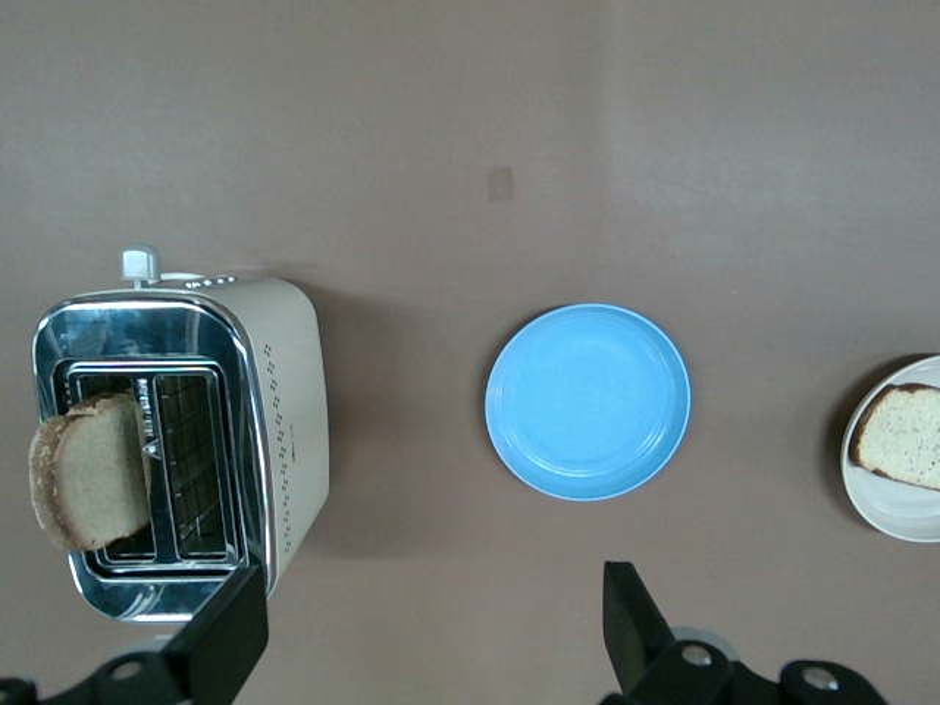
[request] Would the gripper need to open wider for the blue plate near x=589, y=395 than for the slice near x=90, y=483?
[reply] yes
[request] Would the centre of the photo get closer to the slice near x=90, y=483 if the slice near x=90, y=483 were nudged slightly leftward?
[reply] no
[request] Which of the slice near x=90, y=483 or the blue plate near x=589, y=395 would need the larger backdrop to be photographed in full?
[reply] the blue plate
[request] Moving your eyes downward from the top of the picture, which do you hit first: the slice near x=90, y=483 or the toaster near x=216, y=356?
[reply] the toaster
